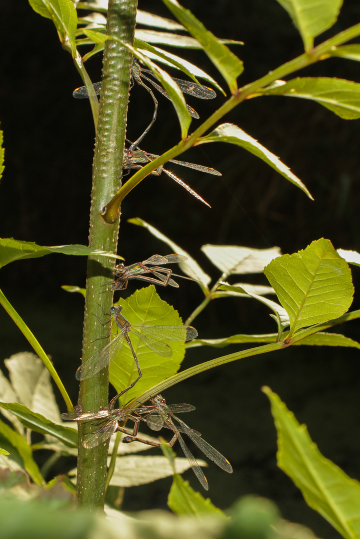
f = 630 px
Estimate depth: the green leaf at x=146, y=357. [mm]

The depth is 188 mm.

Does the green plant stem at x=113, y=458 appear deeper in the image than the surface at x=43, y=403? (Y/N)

N

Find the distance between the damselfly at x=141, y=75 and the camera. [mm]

It's roughly 189 mm from the lens.

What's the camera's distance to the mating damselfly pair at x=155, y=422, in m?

Somewhere near 0.193 m.

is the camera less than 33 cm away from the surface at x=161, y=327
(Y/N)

Y

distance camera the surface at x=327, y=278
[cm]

Approximately 16.0 cm.

